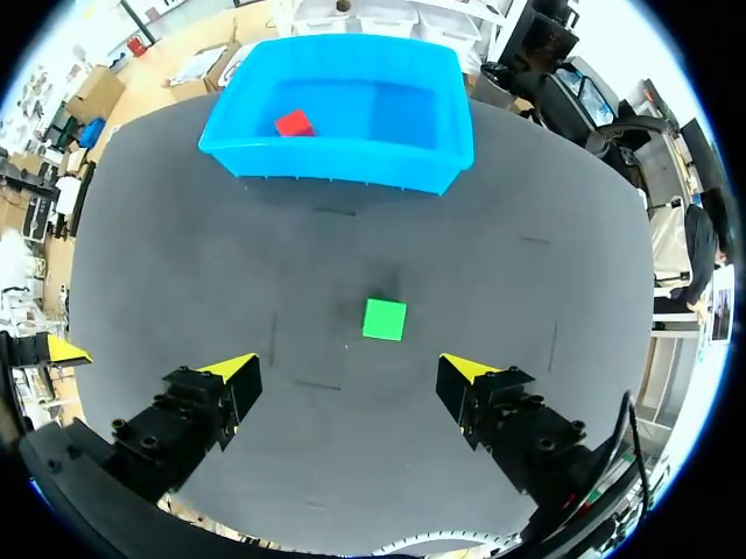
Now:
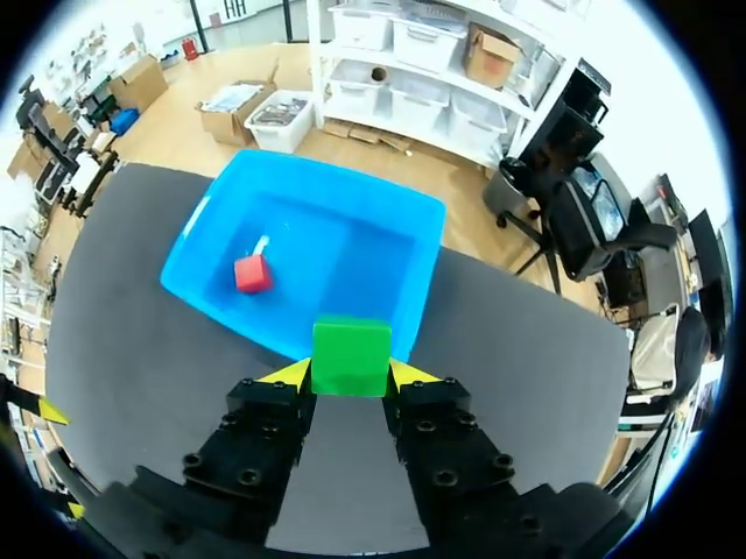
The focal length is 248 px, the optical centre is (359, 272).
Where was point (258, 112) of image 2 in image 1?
[228, 69]
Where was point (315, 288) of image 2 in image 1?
[356, 133]
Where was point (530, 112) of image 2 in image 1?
[501, 19]
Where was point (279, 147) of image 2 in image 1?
hidden
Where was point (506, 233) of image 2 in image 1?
hidden
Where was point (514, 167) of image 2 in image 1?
[496, 70]
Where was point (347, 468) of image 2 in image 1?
[435, 307]
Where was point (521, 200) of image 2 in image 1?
[509, 100]
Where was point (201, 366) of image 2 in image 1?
[247, 241]
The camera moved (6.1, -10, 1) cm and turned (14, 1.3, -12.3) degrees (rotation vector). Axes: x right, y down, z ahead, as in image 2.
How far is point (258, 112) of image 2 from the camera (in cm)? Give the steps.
Match in image 1: (228, 69)
Lens distortion: too large to triangulate
Estimated depth: about 112.5 cm
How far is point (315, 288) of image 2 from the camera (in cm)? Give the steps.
Match in image 1: (356, 133)
Lens distortion: too large to triangulate
Estimated depth: about 24.8 cm
